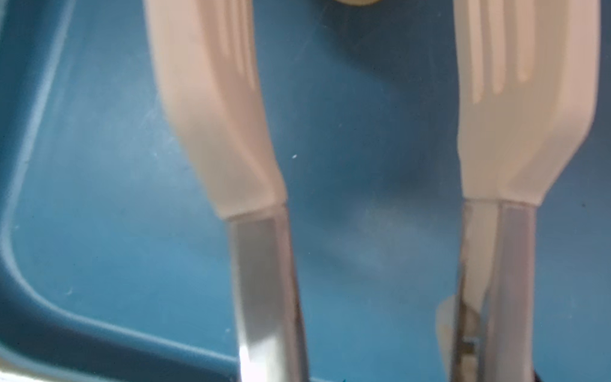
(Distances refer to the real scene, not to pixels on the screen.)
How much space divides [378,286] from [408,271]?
1.2cm

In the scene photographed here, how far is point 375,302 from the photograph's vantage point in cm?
15.4

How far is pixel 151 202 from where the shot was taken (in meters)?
0.139

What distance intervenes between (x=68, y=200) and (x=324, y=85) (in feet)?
0.271

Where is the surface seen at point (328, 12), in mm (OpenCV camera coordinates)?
(7, -49, 115)

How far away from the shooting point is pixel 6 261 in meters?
0.147

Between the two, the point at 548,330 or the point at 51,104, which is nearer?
the point at 51,104

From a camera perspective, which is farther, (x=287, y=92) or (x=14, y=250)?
(x=14, y=250)

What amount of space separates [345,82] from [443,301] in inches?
3.43

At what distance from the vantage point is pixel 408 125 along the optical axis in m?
0.128

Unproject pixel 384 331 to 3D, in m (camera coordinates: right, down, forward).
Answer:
(0.031, 0.049, 0.159)

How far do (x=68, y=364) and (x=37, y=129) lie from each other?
6.9cm

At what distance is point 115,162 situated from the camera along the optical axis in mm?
134

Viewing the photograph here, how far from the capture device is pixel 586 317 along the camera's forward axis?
6.26 inches

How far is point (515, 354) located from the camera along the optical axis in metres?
0.061

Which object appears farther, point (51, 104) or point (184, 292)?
point (184, 292)

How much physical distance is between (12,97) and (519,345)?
136 millimetres

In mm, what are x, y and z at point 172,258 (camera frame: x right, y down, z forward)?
(-41, 19, 147)

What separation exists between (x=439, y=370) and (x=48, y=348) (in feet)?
0.442

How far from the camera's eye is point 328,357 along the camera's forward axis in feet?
0.535

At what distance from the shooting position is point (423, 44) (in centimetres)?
11.8
